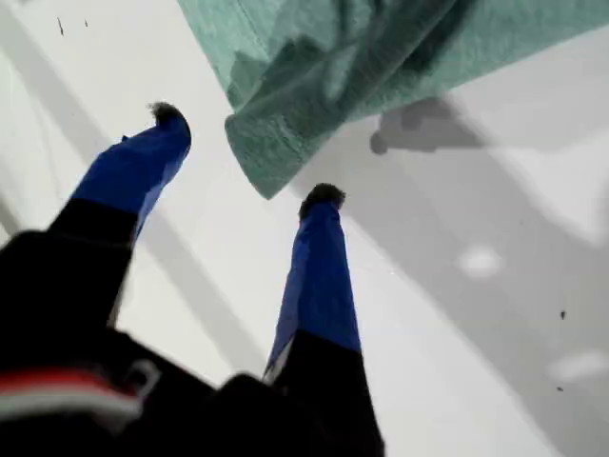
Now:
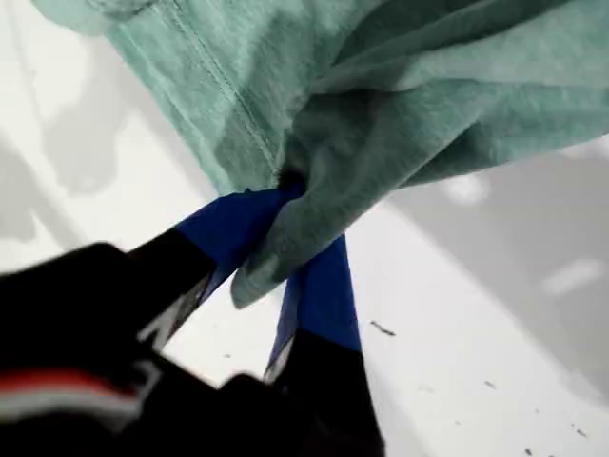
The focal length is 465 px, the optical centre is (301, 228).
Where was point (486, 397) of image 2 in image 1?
out of view
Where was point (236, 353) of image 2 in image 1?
out of view
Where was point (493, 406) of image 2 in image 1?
out of view
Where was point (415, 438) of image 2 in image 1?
out of view
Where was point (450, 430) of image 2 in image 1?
out of view
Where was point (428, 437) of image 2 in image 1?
out of view
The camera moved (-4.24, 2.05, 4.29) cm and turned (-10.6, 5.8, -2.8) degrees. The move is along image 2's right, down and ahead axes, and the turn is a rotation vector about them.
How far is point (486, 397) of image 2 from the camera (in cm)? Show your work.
Match in image 1: out of view, so can't triangulate
Depth ≈ 17.9 cm
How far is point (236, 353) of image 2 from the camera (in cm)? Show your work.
Match in image 1: out of view, so can't triangulate
Depth ≈ 26.8 cm
